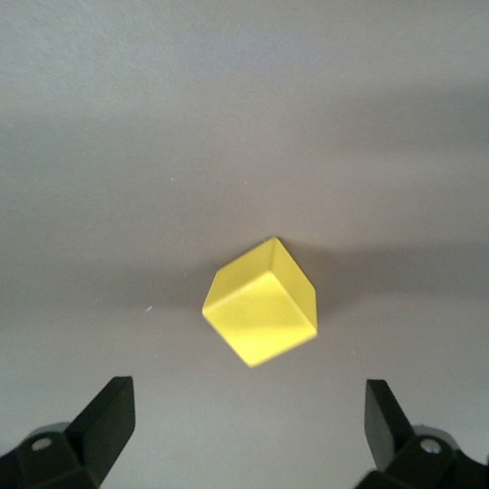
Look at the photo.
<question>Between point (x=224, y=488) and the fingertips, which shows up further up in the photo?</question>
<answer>the fingertips</answer>
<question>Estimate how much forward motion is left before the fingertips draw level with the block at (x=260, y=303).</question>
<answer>5.9 cm</answer>
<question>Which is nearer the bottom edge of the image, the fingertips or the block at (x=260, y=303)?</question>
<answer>the fingertips</answer>
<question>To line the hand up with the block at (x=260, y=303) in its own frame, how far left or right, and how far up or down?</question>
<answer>right by 0.1 cm, up by 2.1 cm</answer>
